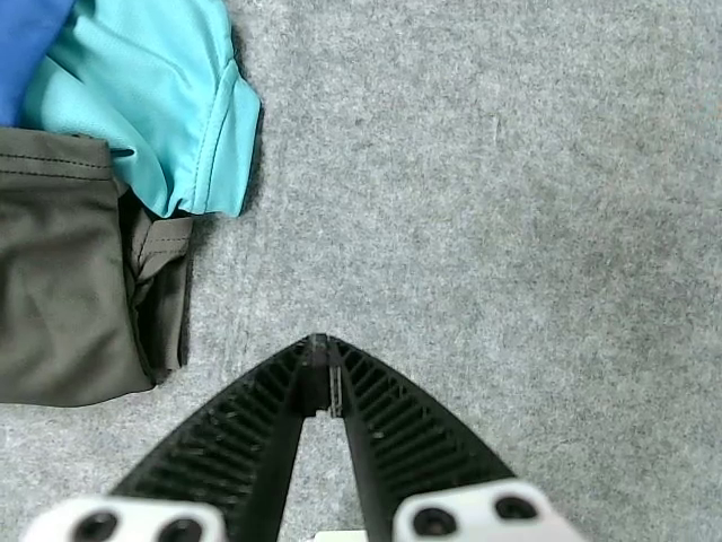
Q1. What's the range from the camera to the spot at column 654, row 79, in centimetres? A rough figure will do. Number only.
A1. 28

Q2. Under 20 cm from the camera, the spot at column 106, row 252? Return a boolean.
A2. false

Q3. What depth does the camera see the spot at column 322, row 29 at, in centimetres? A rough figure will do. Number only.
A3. 28

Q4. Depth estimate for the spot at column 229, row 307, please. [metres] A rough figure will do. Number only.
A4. 0.28

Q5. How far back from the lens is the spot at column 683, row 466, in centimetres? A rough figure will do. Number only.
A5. 27

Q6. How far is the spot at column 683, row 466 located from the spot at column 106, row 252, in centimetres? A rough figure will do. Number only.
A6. 32

